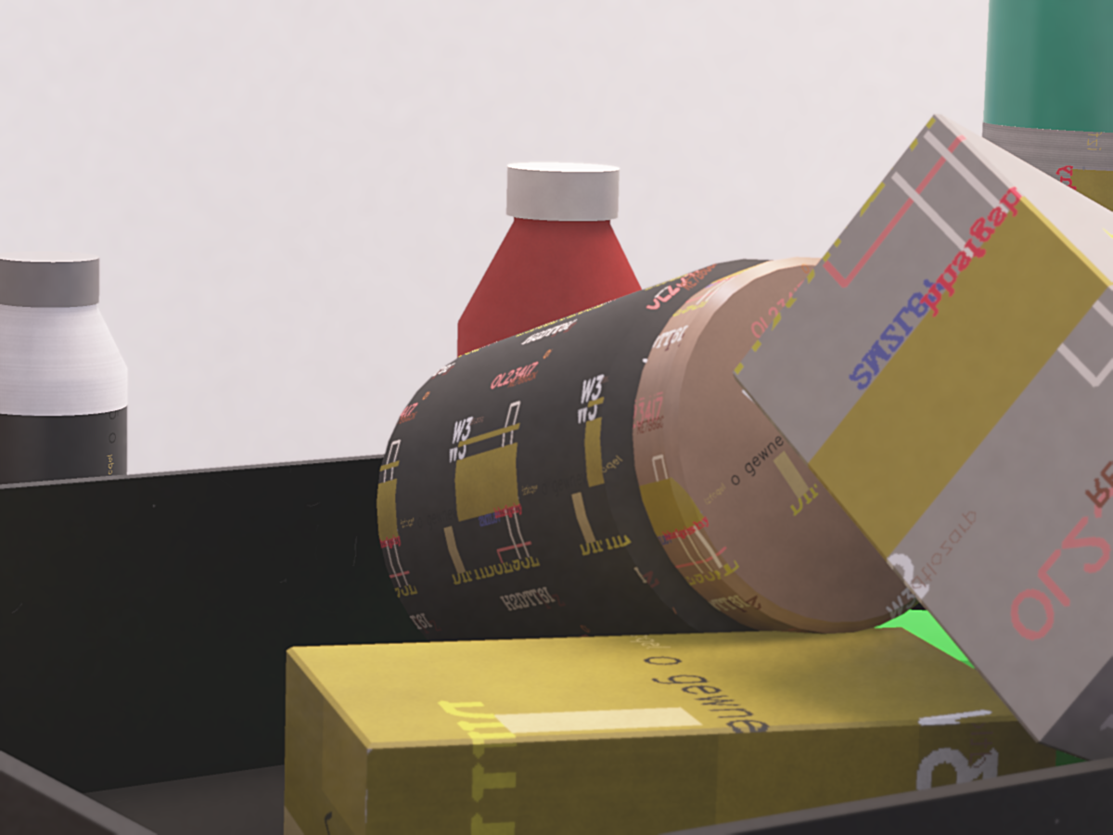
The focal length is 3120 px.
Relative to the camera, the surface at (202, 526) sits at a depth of 719 mm.
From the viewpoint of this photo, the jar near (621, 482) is 604 mm away.
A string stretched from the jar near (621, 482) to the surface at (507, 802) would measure 100 mm.
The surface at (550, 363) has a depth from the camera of 637 mm.
